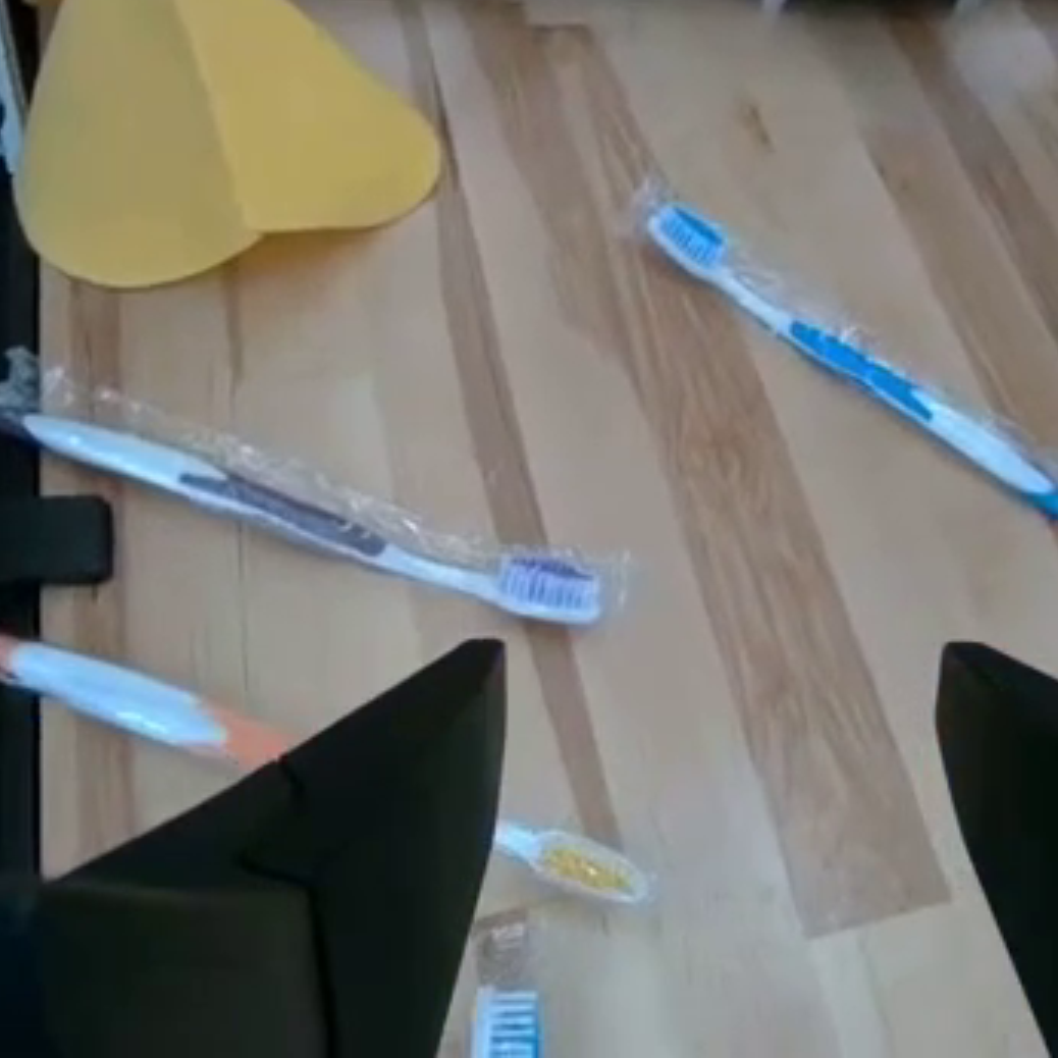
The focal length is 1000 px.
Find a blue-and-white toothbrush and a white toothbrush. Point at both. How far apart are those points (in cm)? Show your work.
Blue-and-white toothbrush: pixel (695, 243), depth ~ 36.2 cm
White toothbrush: pixel (545, 588), depth ~ 28.9 cm
Offset in the image plane ~ 12.9 cm
Depth offset = 36.2 - 28.9 = 7.3 cm
Total distance = sqrt(offset in the image plane**2 + depth offset**2) = sqrt(12.9**2 + 7.3**2) = 14.8 cm
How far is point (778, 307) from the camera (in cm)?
36.8
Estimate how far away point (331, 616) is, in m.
0.28
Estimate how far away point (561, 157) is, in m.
0.39
